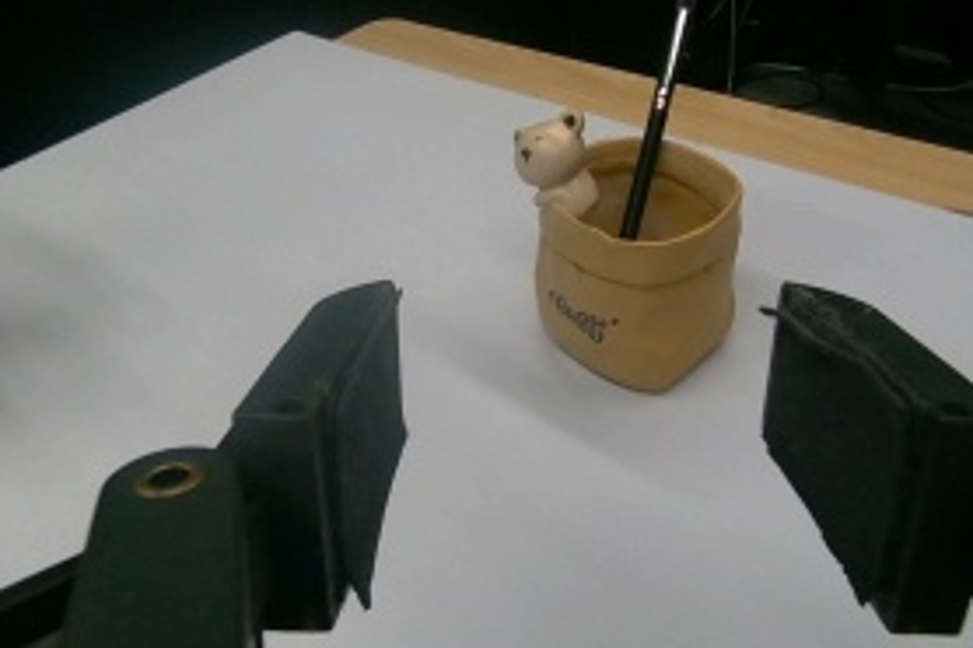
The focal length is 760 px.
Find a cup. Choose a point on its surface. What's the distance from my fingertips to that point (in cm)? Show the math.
Where the fingertips would meet: pixel (580, 356), depth ≈ 11.2 cm
Cup: pixel (631, 292), depth ≈ 27.7 cm
Forward = object depth − fingertip depth = 27.7 − 11.2 = 16.5 cm
Right of the fingertips ≈ 3.2 cm
Down from the fingertips ≈ -1.3 cm
Total distance = √(forward² + right² + down²) = √(16.5² + 3.2² + (-1.3)²) = 16.9 cm
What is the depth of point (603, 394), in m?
0.318
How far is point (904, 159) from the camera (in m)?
0.460
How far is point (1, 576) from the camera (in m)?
0.283
